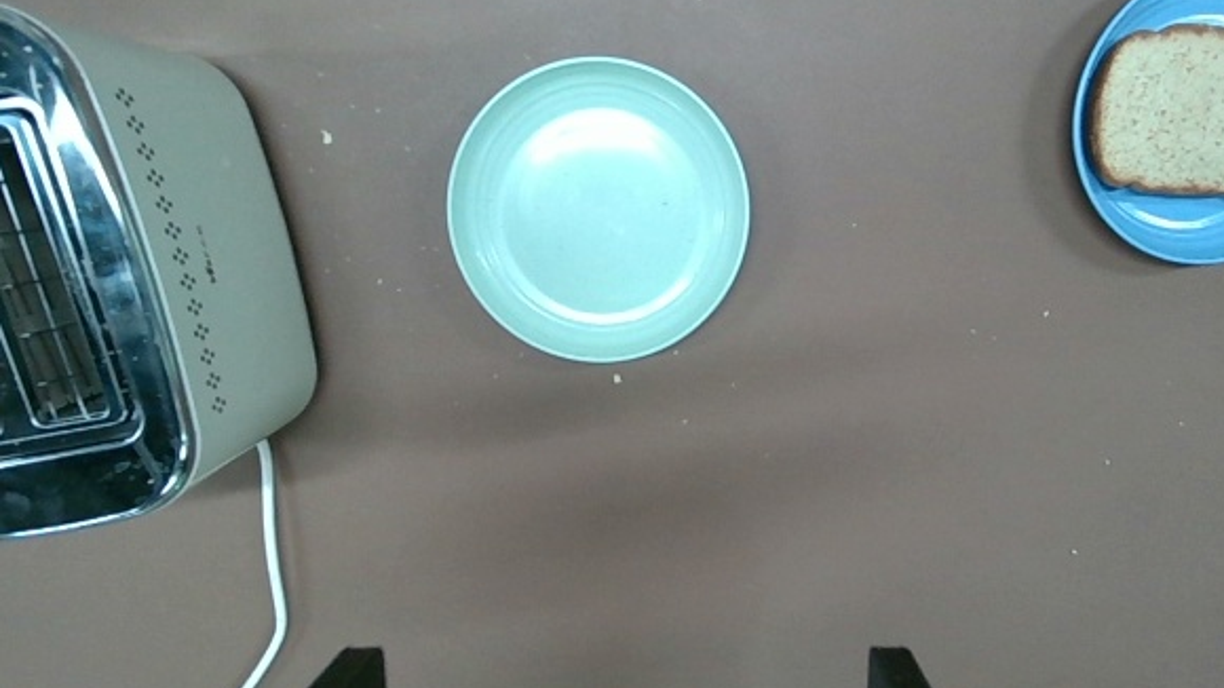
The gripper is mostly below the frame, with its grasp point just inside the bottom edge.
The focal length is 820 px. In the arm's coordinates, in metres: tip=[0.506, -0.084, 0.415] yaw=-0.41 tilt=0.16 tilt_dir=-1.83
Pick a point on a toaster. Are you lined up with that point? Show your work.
Toaster: pixel (157, 340)
Spot straight below the gripper: (653, 300)
Offset right in the image ≈ -0.237 m
Offset up in the image ≈ 0.017 m, ignoring height (the point only appears below the landing spot because of the viewpoint)
Image right, in the arm's axes = (cos(yaw), sin(yaw)) = (cos(-0.41), sin(-0.41)) = (0.917, -0.399)
Image up, in the arm's axes = (-sin(yaw), cos(yaw)) = (0.399, 0.917)
Move = offset right · image right + offset up · image up = -0.237 · (0.917, -0.399) + 0.017 · (0.399, 0.917) = (-0.211, 0.110) m
Goal = tip + move = (0.506, -0.084) + (-0.211, 0.110) = (0.295, 0.026) m
Length of the move = √((-0.211)² + 0.110²) = 0.238 m
Lined up (within 0.02 m)? 0.238 ≥ 0.02, so no
